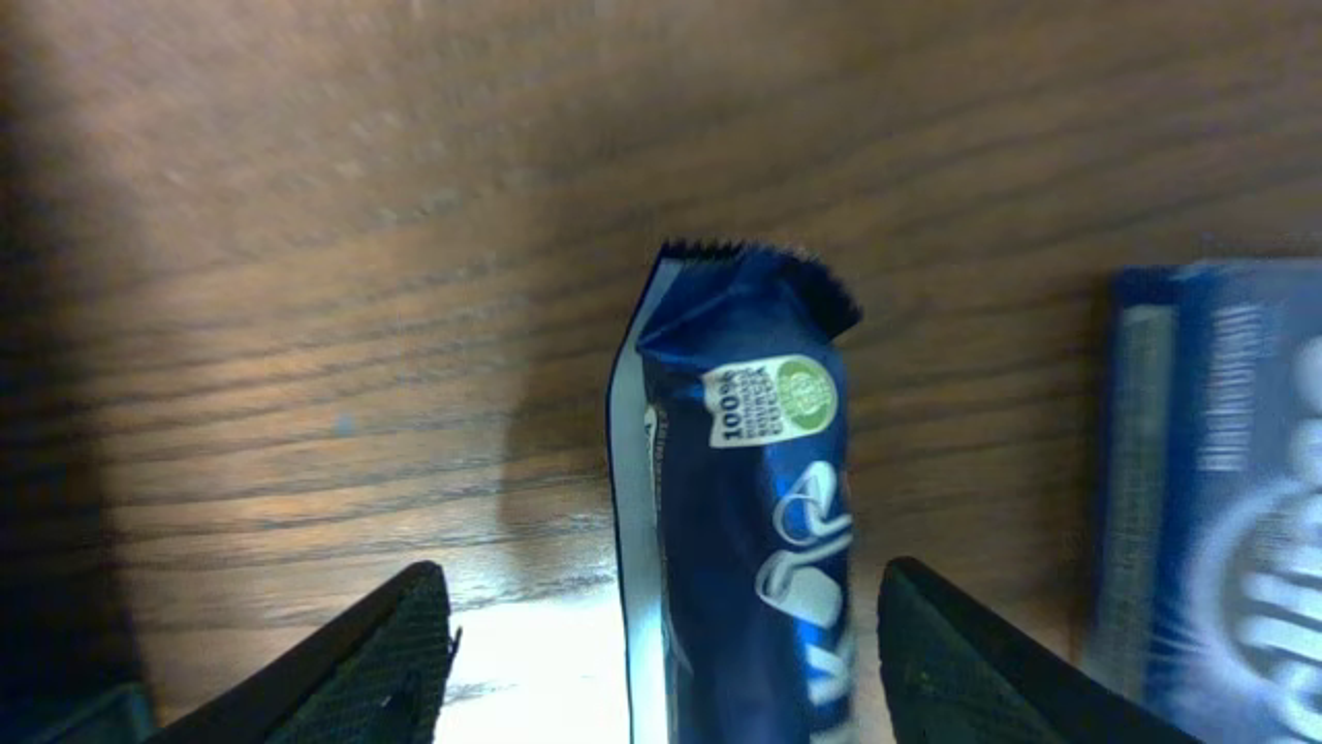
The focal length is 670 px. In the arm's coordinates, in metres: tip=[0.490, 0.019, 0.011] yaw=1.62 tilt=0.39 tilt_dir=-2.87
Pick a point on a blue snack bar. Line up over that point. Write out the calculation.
Blue snack bar: at (728, 381)
Spot straight below the gripper: (653, 615)
Offset right in the picture ~ 0.010 m
Offset up in the picture ~ 0.034 m
Picture right, in the arm's axes = (cos(yaw), sin(yaw)) = (cos(1.62), sin(1.62)) = (-0.049, 0.999)
Picture up, in the arm's axes = (-sin(yaw), cos(yaw)) = (-0.999, -0.049)
Move = offset right * picture right + offset up * picture up = 0.010 * (-0.049, 0.999) + 0.034 * (-0.999, -0.049) = (-0.034, 0.008) m
Target = tip + move = (0.490, 0.019) + (-0.034, 0.008) = (0.456, 0.027) m
Length of the move = sqrt((-0.034)**2 + 0.008**2) = 0.035 m
Lined up before the move (within 0.02 m)? 0.035 >= 0.02, so no
